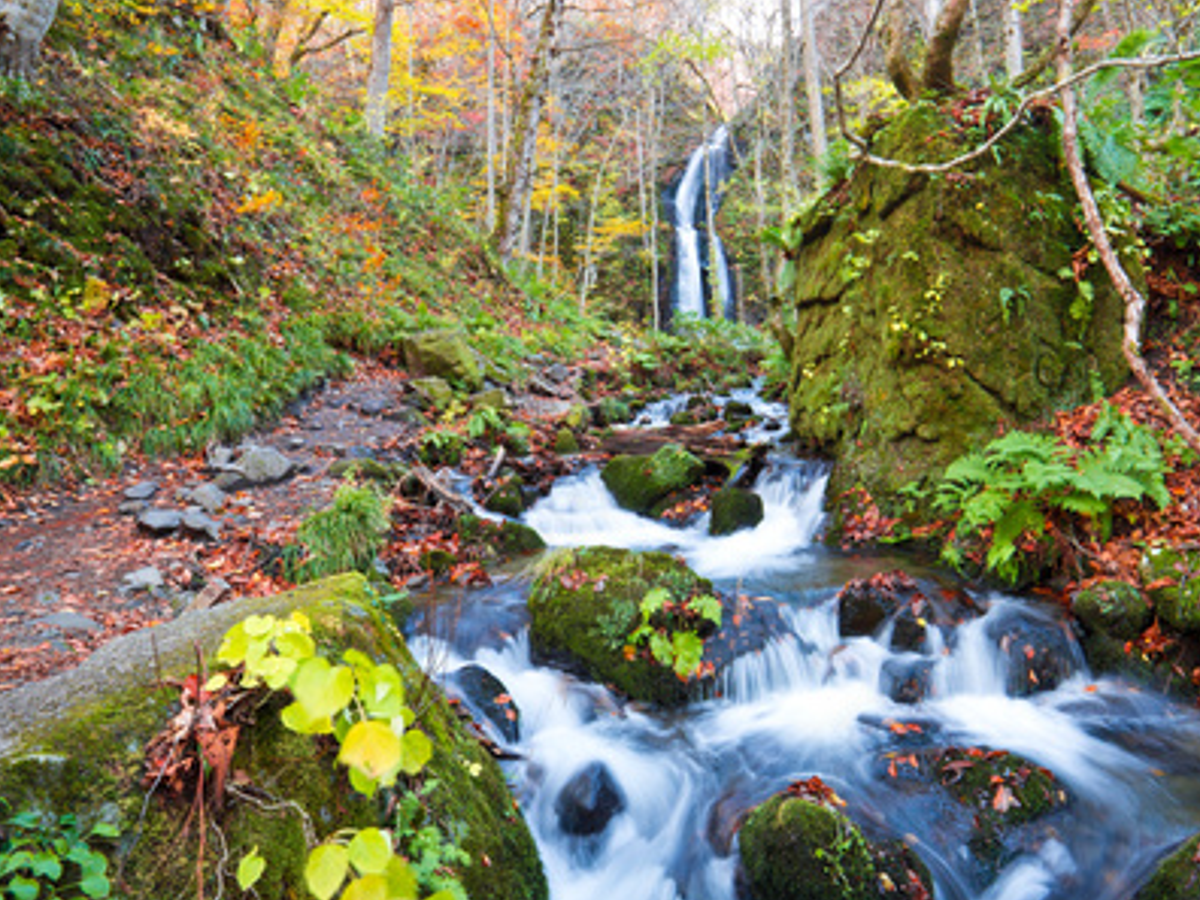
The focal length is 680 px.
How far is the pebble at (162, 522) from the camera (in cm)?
504.5
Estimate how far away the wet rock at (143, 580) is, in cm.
444.1
